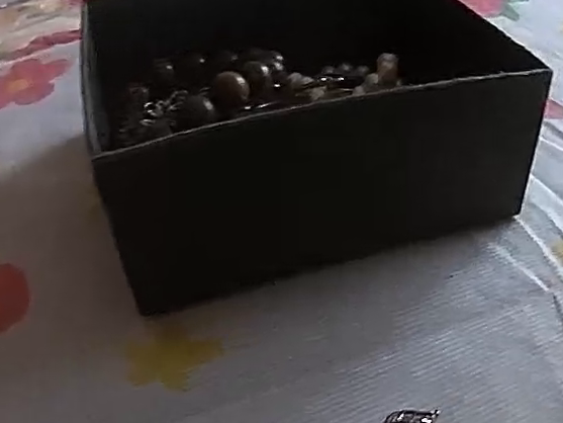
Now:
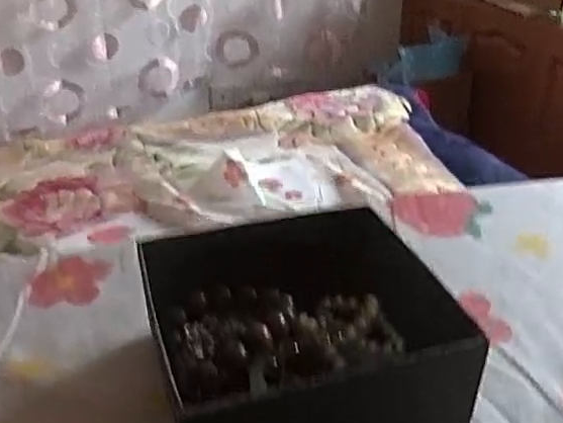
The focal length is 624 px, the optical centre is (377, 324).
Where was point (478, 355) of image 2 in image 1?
[536, 94]
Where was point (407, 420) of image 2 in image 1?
[438, 186]
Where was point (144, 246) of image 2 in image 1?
[91, 5]
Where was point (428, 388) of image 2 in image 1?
[466, 137]
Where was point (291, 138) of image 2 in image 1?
out of view
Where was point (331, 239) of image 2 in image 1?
out of view
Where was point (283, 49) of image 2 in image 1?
out of view
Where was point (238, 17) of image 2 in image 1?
out of view
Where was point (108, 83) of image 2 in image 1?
out of view
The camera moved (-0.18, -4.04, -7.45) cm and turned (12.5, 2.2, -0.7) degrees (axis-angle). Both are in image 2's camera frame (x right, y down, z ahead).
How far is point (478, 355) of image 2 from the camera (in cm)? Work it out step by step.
Same point in image 1: (536, 94)
Lens distortion: too large to triangulate
Depth by eye ≈ 25.3 cm
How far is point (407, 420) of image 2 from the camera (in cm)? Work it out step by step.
Same point in image 1: (438, 186)
Lens distortion: small
Corrected for the turn = (438, 186) rotated by (-12.5, -2.2, 0.7) degrees = (413, 325)
Parallax in y = 325 - 420 = -95 px
Pixels from centre = 325 - 324 = 1 px
Depth = (focal length × move down - pixels from centre × move ahead) / parallax = (624 × (-4.04) - 1 × (-7.45)) / (-95) = (-2520.96 - (-7.45)) / (-95) = -2513.51 / (-95) = 26.5 cm
